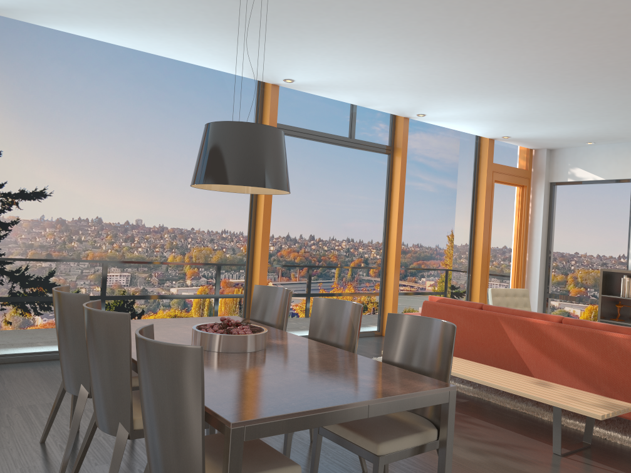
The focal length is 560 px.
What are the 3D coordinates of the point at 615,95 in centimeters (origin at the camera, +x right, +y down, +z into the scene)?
(335, -157, 619)

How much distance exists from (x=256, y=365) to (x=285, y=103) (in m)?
4.80

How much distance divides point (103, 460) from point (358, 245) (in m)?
5.02

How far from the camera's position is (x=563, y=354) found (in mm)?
4351

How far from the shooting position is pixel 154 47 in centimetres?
552

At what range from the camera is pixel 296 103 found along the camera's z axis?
7.04 m

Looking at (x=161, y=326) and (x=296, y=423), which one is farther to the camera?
(x=161, y=326)

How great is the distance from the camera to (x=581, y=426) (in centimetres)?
429

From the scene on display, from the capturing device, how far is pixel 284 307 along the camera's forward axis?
4.09 m

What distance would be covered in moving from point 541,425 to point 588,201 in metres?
5.96

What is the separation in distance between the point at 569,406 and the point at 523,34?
295 cm

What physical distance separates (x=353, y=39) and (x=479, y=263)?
525cm

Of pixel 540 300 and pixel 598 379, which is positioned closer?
pixel 598 379

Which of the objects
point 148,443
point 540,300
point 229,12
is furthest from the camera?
point 540,300

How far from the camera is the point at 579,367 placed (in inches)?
168

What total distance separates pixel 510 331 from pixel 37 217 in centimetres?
448

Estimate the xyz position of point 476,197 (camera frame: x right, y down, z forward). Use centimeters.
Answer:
(266, -64, 919)

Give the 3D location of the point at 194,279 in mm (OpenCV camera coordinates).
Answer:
(-1373, 491, 6314)

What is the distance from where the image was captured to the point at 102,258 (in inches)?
225

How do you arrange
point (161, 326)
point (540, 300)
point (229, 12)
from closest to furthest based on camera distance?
point (161, 326) → point (229, 12) → point (540, 300)

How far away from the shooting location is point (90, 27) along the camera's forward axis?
508cm

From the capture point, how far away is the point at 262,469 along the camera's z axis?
209 centimetres

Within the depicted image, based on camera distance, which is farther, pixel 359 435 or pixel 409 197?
pixel 409 197
